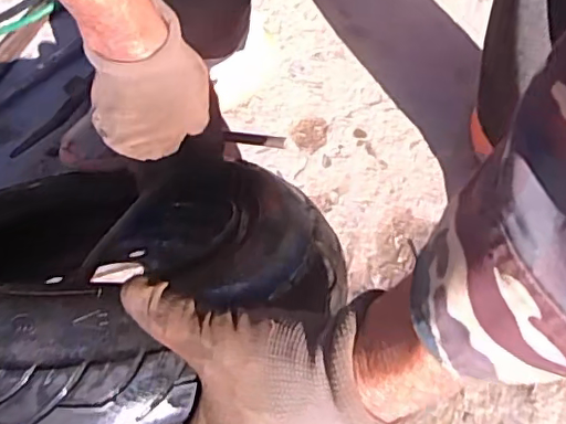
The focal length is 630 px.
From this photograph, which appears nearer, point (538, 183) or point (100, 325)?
point (538, 183)

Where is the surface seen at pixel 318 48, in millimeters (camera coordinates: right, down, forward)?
(41, -193, 744)

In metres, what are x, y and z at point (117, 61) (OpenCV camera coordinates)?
(-0.112, -0.102, 0.413)

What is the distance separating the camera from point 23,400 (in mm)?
303

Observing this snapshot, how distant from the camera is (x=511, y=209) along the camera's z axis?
216 millimetres

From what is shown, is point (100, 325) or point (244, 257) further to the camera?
point (244, 257)

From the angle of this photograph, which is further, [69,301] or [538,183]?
[69,301]

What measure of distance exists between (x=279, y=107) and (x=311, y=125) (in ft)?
0.14

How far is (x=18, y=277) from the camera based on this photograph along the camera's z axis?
1.569 ft

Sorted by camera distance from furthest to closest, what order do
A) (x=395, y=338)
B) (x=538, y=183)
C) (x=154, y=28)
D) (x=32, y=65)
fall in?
(x=32, y=65), (x=154, y=28), (x=395, y=338), (x=538, y=183)

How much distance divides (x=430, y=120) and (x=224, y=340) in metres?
0.46

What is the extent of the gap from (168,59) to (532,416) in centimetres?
40.0

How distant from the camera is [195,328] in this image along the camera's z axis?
0.992 feet

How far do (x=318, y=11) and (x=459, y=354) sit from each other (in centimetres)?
60.6

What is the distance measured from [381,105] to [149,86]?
0.34 m

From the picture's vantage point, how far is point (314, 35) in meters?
0.75

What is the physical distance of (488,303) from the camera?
22.8cm

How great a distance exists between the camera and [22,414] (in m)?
0.30

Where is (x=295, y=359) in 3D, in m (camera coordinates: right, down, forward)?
(0.005, 0.065, 0.284)

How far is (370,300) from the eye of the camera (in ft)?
0.96

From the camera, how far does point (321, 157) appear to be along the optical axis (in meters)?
0.66

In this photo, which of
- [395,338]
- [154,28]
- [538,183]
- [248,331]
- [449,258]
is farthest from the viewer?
[154,28]

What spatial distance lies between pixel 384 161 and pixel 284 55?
17.8 centimetres
